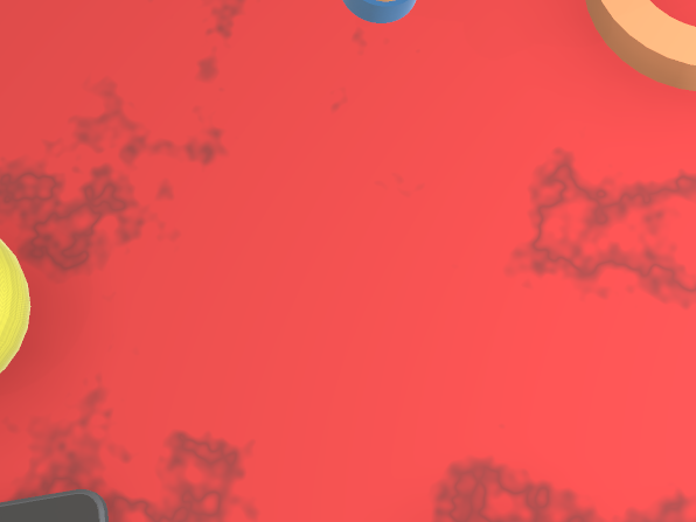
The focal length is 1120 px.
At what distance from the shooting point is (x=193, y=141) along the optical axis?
51.4 cm

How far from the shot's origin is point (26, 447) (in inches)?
18.92

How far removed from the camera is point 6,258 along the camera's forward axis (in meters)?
0.459

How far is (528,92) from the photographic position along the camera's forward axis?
0.505 metres

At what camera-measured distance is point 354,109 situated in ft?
1.677

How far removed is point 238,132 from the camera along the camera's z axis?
51.3 centimetres

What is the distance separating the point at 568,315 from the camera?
0.474m

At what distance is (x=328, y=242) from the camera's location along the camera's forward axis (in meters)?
0.494

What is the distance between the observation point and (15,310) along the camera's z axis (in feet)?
1.492
